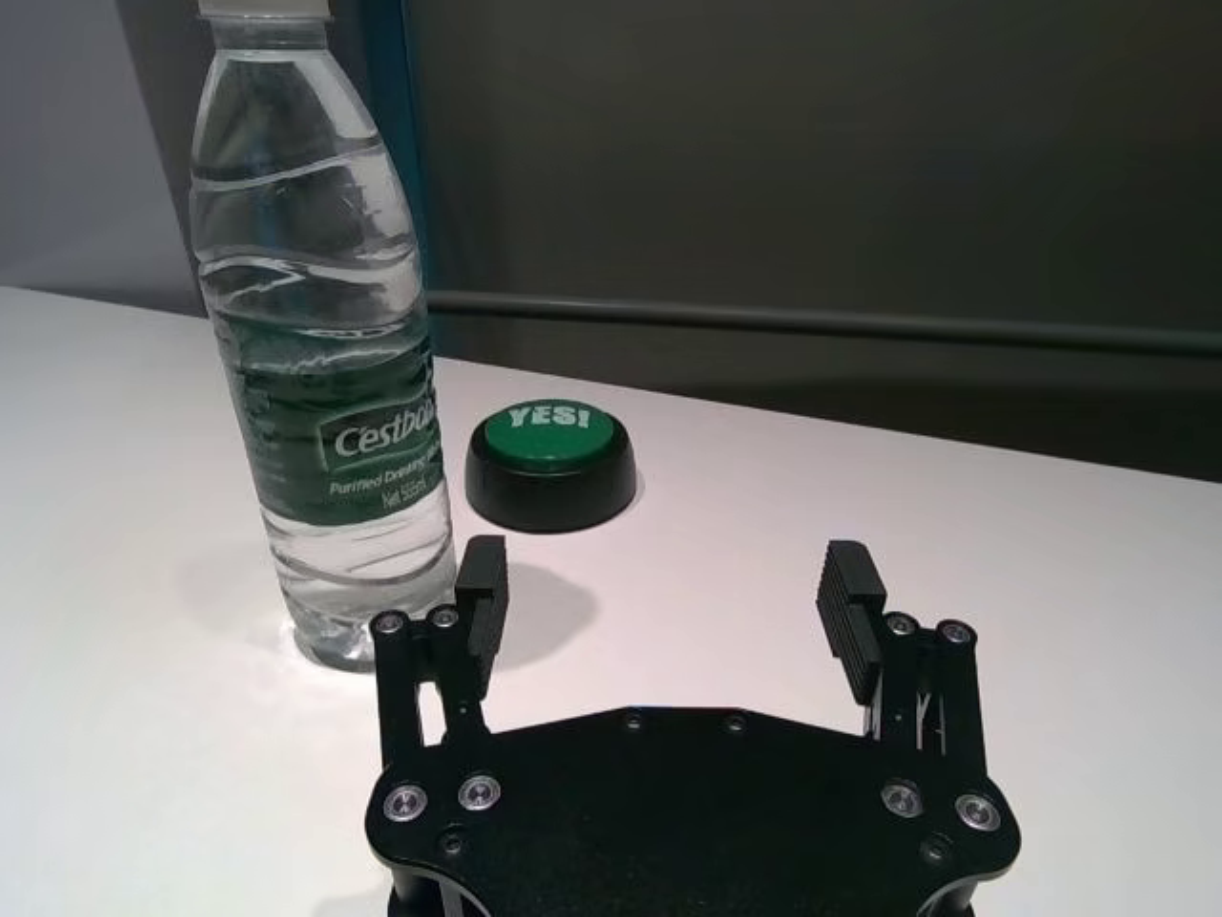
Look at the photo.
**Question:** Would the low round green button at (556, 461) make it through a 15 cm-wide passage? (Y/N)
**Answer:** Y

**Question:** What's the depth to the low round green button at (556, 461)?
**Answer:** About 13.6 in

